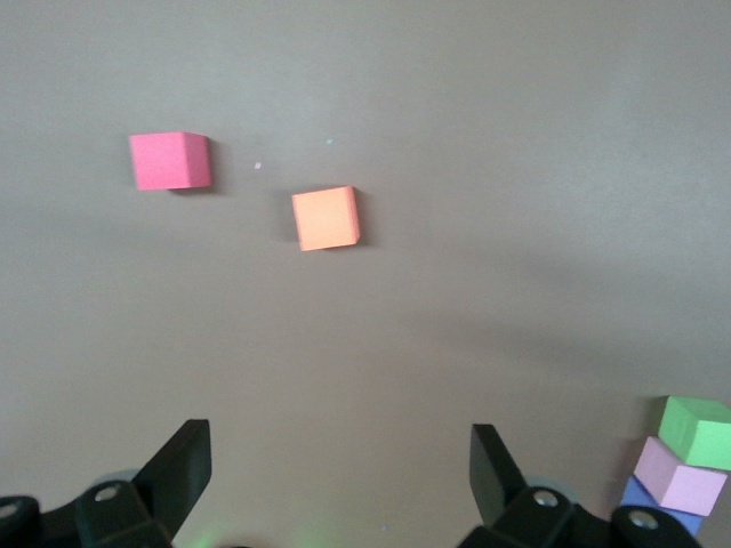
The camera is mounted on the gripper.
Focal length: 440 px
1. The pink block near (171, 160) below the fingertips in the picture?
No.
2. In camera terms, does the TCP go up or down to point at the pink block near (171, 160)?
Up.
